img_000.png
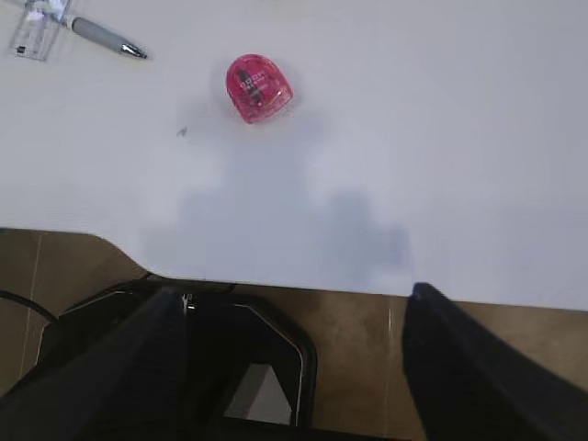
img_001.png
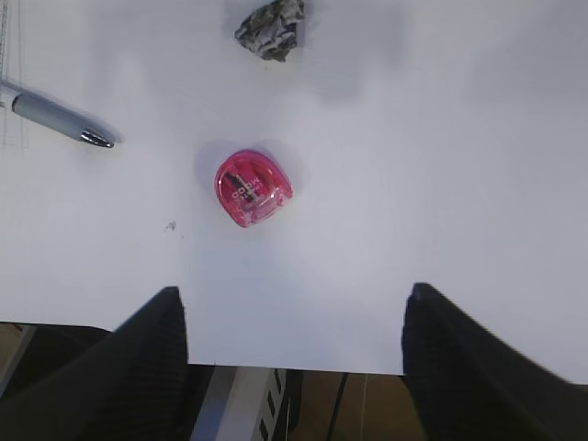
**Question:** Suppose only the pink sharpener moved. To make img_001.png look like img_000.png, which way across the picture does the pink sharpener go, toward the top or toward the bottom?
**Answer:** toward the top

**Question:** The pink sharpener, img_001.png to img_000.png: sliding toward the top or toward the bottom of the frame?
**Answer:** toward the top

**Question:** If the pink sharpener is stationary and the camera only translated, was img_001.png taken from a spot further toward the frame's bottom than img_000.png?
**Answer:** no

